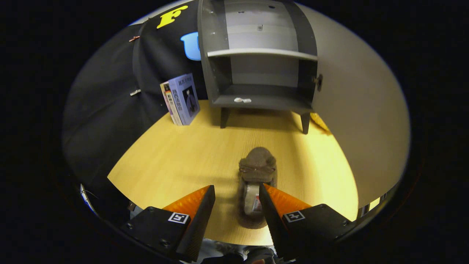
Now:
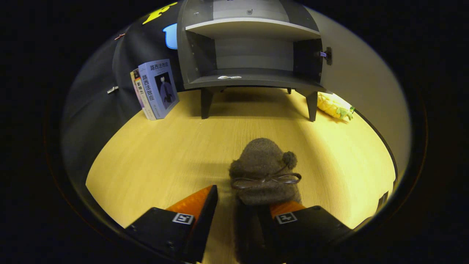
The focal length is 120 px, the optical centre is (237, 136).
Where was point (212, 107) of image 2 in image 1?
[229, 119]
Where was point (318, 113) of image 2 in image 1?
[312, 127]
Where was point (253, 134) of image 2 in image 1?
[257, 143]
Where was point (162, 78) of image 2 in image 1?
[187, 91]
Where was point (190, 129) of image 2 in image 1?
[212, 136]
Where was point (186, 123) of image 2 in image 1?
[208, 130]
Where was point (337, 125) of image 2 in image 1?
[327, 137]
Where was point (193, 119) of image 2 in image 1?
[214, 128]
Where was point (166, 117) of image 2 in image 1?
[191, 124]
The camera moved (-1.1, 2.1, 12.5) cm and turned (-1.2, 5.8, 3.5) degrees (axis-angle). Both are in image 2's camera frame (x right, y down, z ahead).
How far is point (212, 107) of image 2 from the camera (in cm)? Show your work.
Match in image 1: (229, 119)
Lens distortion: too large to triangulate
Depth ≈ 43.8 cm
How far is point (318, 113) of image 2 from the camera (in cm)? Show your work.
Match in image 1: (312, 127)
Lens distortion: too large to triangulate
Depth ≈ 36.0 cm
